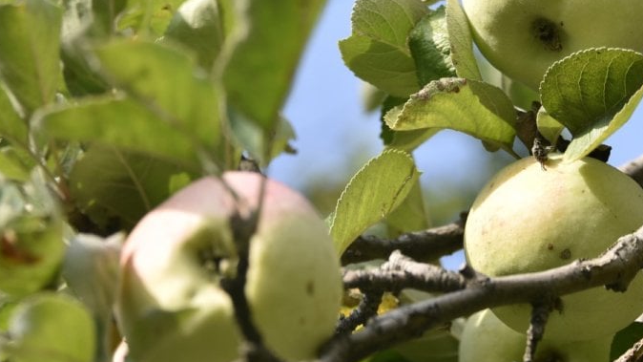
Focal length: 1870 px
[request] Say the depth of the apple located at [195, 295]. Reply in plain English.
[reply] The depth is 53 cm.
